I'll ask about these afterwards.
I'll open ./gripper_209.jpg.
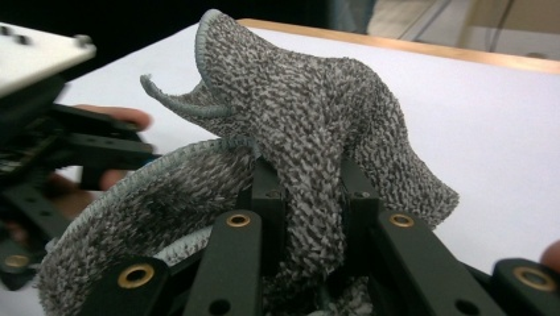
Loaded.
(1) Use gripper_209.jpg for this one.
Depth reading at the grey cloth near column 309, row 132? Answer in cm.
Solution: 8 cm
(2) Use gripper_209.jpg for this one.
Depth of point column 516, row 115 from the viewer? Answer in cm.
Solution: 27 cm
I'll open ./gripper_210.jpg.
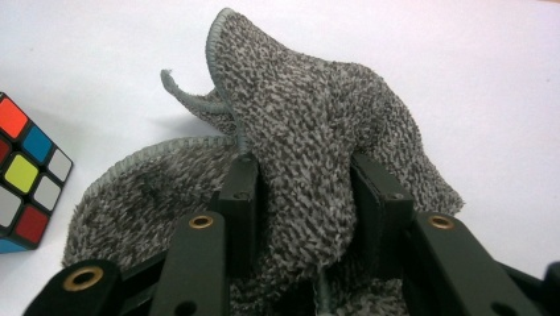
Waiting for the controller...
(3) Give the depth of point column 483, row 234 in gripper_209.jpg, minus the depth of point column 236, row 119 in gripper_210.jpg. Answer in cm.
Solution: 9 cm
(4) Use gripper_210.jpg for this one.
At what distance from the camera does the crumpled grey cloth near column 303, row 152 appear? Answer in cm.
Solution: 9 cm
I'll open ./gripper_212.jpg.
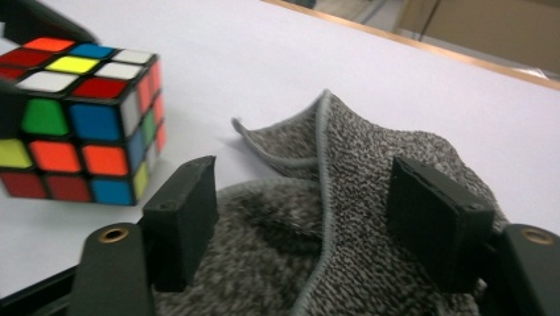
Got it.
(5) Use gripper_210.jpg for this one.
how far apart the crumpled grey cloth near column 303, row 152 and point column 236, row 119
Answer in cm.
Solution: 3 cm
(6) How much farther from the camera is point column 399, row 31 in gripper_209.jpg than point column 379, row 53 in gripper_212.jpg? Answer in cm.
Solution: 175 cm
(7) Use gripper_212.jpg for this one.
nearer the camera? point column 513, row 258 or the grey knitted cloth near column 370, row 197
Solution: point column 513, row 258
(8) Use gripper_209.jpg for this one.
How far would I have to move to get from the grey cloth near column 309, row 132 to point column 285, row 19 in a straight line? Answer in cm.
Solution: 139 cm
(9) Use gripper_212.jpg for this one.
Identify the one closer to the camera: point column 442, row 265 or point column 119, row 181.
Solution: point column 442, row 265
